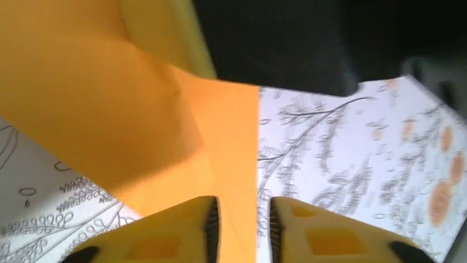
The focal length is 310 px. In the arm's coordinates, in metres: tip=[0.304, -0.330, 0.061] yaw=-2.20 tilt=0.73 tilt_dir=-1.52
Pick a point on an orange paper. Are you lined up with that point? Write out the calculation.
Orange paper: pixel (163, 136)
Going straight down, the gripper lands at: (183, 178)
Offset right in the picture ≈ -0.009 m
Offset up in the picture ≈ 0.019 m
Picture right, in the arm's axes = (cos(yaw), sin(yaw)) = (cos(-2.20), sin(-2.20)) = (-0.589, -0.808)
Picture up, in the arm's axes = (-sin(yaw), cos(yaw)) = (0.808, -0.589)
Move = offset right × picture right + offset up × picture up = -0.009 × (-0.589, -0.808) + 0.019 × (0.808, -0.589) = (0.021, -0.004) m
Goal = tip + move = (0.304, -0.330) + (0.021, -0.004) = (0.325, -0.334) m
Length of the move = √(0.021² + (-0.004)²) = 0.021 m
Lined up (within 0.02 m)? 0.021 ≥ 0.02, so no
